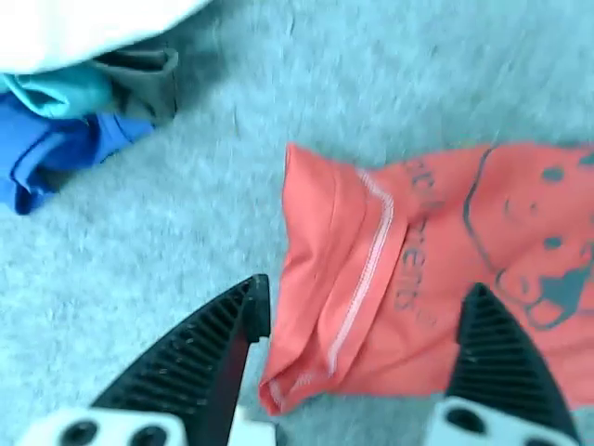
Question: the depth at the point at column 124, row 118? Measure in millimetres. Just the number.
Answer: 232

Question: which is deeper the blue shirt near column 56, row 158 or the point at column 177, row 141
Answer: point at column 177, row 141

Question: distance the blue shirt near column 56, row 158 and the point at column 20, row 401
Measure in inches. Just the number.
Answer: 6.5

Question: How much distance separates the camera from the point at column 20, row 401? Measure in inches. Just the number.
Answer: 10.8

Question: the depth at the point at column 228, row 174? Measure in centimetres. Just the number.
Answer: 26.6

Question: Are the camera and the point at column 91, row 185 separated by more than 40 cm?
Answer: No

